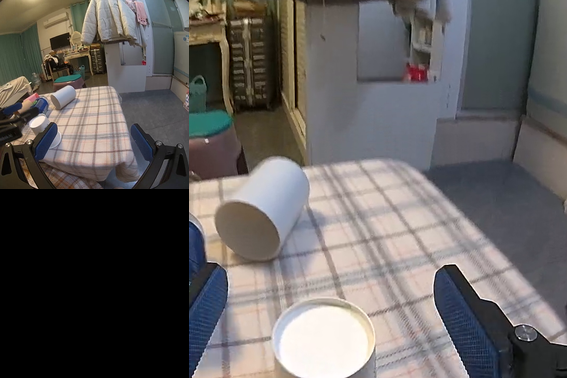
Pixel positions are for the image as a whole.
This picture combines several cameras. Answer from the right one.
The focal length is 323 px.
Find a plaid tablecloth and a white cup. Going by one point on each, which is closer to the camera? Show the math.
Plaid tablecloth: at (384, 244), depth ≈ 33.5 cm
White cup: at (264, 215), depth ≈ 28.2 cm
Compare the depths: 28.2 < 33.5
Answer: white cup
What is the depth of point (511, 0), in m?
1.236
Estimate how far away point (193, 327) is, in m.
0.082
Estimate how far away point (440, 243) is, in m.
0.333
